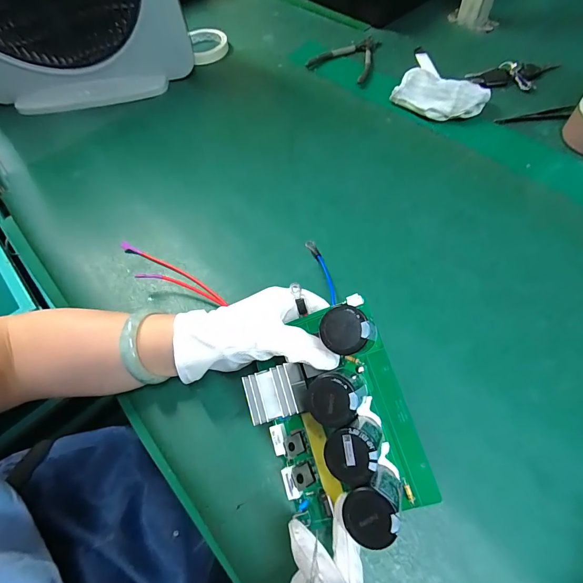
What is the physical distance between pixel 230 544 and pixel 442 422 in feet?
0.669

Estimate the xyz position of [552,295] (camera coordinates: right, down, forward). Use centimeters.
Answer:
(27.4, 0.4, 36.3)

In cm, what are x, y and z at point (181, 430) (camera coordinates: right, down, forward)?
(-10.0, 12.7, 31.5)

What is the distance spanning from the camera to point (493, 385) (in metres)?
0.318

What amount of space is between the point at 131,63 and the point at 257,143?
270 mm

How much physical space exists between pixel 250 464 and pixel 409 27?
796mm

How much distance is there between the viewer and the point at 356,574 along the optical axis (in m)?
0.216

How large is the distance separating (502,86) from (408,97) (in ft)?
0.524

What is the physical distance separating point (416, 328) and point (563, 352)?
0.443 ft

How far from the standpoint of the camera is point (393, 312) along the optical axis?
0.364m

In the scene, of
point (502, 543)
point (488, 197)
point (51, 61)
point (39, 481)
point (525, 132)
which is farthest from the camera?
point (51, 61)

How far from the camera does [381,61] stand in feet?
1.957

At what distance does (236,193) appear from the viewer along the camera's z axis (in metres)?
0.481

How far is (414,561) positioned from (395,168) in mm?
426

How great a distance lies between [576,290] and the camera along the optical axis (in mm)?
363

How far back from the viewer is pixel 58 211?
1.595 feet

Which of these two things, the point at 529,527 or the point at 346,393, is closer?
the point at 346,393

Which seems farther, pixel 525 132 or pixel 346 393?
pixel 525 132

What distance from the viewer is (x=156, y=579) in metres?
0.319

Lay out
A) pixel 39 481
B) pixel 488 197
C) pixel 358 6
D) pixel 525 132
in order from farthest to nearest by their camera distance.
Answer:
pixel 358 6 > pixel 525 132 > pixel 488 197 > pixel 39 481

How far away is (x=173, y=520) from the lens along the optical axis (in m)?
0.349

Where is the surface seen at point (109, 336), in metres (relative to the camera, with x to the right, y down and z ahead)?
(-0.161, 0.040, 0.305)

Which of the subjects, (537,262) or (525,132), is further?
(525,132)
